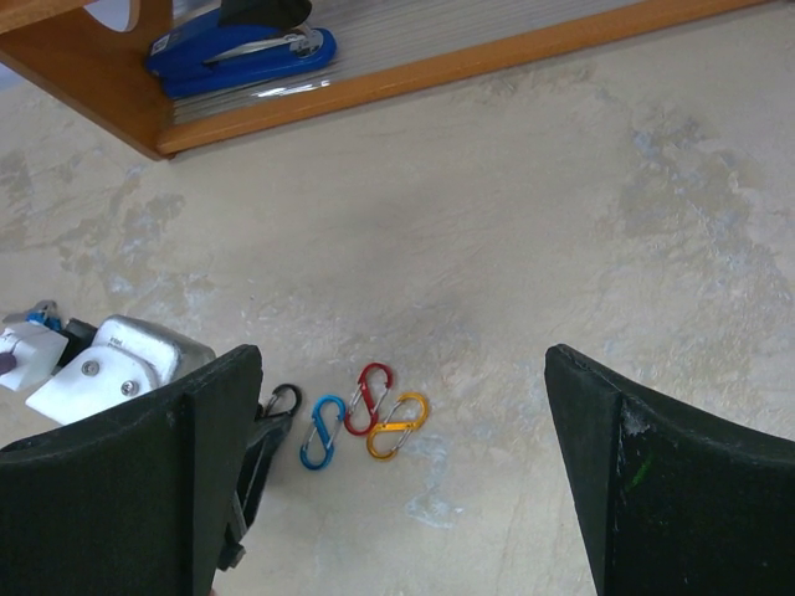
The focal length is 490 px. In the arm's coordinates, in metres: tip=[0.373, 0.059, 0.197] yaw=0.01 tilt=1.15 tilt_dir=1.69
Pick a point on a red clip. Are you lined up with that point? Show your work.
Red clip: pixel (363, 394)
Where the gripper would land if lowered vertically: (472, 394)
Offset right in the picture: about -0.073 m
Offset up in the picture: about 0.001 m
Picture right, in the arm's axes = (cos(yaw), sin(yaw)) = (cos(0.01), sin(0.01)) = (1.000, 0.010)
Picture up, in the arm's axes = (-sin(yaw), cos(yaw)) = (-0.010, 1.000)
Move = offset right * picture right + offset up * picture up = -0.073 * (1.000, 0.010) + 0.001 * (-0.010, 1.000) = (-0.073, 0.000) m
New position = tip + move = (0.373, 0.059) + (-0.073, 0.000) = (0.300, 0.059) m
Length of the move = sqrt((-0.073)^2 + 0.000^2) = 0.073 m
Lined up (within 0.02 m)? 0.073 >= 0.02, so no
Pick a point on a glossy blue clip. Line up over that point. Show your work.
Glossy blue clip: pixel (318, 428)
Where the gripper would land if lowered vertically: (472, 394)
Offset right in the picture: about -0.106 m
Offset up in the picture: about -0.022 m
Picture right, in the arm's axes = (cos(yaw), sin(yaw)) = (cos(0.01), sin(0.01)) = (1.000, 0.010)
Picture up, in the arm's axes = (-sin(yaw), cos(yaw)) = (-0.010, 1.000)
Move = offset right * picture right + offset up * picture up = -0.106 * (1.000, 0.010) + (-0.022) * (-0.010, 1.000) = (-0.106, -0.023) m
New position = tip + move = (0.373, 0.059) + (-0.106, -0.023) = (0.267, 0.036) m
Length of the move = sqrt((-0.106)^2 + (-0.023)^2) = 0.108 m
Lined up already (within 0.02 m)? 0.108 >= 0.02, so no
